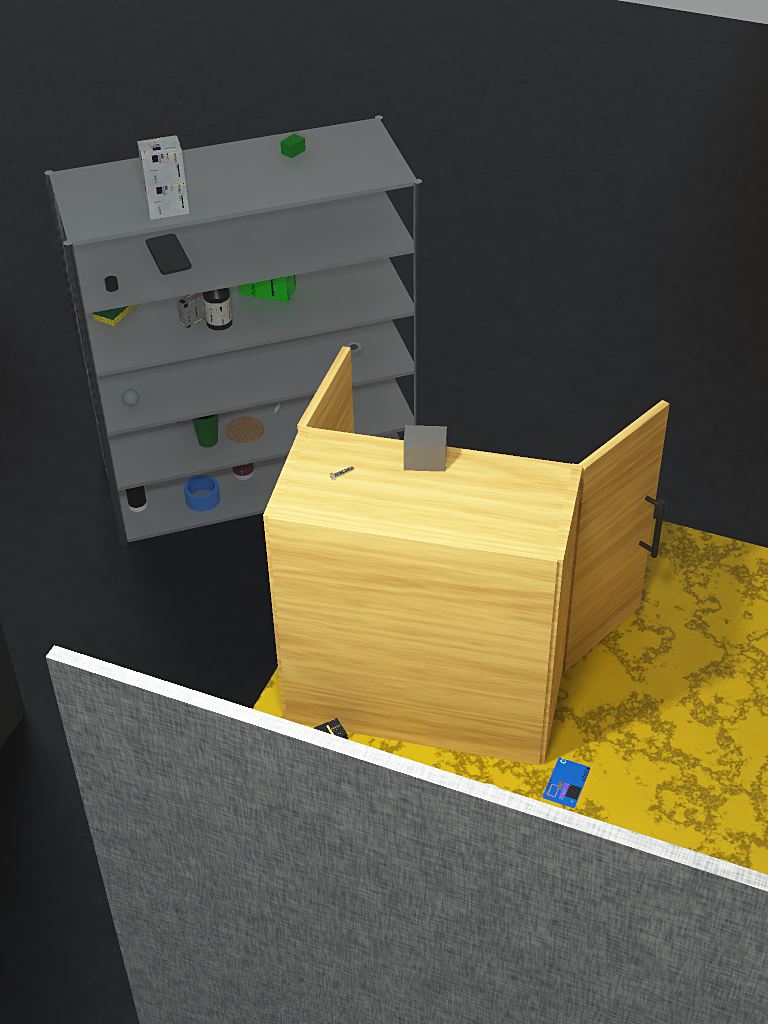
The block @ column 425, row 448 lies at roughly 2.24 m from the camera.
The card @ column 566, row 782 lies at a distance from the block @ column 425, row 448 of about 0.60 m.
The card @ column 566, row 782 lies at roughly 2.42 m from the camera.
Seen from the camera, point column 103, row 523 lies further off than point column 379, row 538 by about 1.93 m.
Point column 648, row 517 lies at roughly 2.53 m from the camera.
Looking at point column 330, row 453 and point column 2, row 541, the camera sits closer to point column 330, row 453.
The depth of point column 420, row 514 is 2.20 m.
